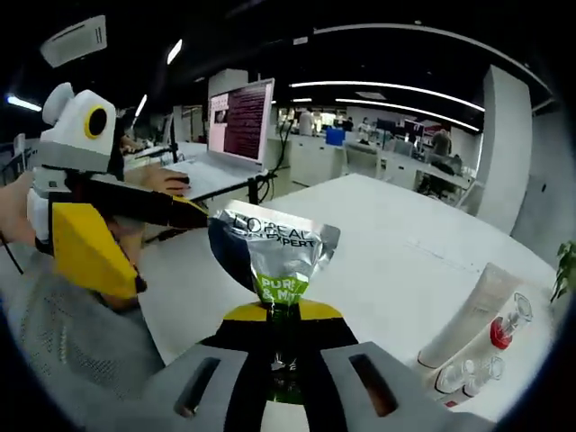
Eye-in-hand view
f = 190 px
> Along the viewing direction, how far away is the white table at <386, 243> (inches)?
17.6 in
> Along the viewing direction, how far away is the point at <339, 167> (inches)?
94.7 in
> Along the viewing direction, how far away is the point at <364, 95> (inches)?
185.4 in
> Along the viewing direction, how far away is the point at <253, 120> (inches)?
17.9 in
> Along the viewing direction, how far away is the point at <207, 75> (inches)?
17.4 in
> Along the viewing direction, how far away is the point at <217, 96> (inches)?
21.7 in
